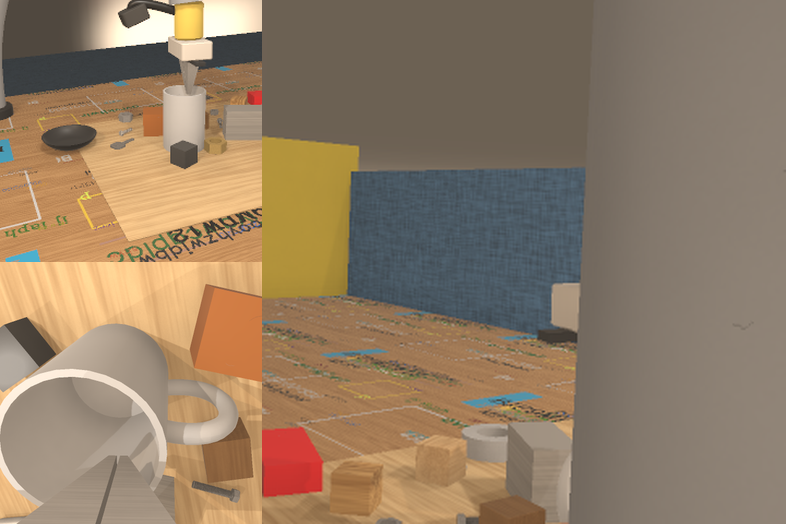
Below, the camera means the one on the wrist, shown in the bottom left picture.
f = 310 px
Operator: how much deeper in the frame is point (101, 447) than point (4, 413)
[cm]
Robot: About 6.5cm
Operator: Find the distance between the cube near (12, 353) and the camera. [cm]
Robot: About 18.9cm
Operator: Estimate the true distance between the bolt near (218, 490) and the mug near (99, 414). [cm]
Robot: About 11.0cm
